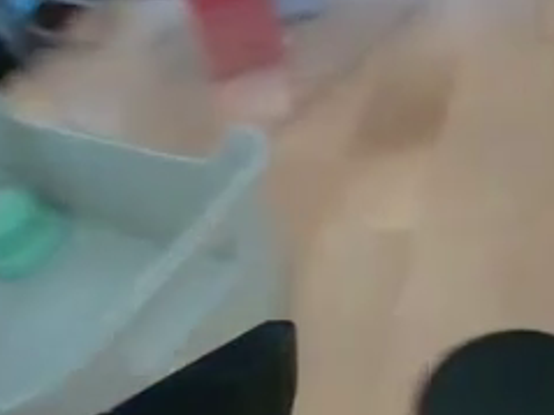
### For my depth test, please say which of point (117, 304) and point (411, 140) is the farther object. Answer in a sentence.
Of point (117, 304) and point (411, 140), the one farther from the camera is point (411, 140).

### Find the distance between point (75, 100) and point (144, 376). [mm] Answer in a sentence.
Measured point to point, point (75, 100) and point (144, 376) are 289mm apart.

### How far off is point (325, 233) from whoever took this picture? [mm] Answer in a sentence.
The z-distance from the camera to point (325, 233) is 355mm.

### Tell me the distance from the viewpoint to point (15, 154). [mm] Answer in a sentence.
Relative to the camera, point (15, 154) sits at a depth of 383mm.

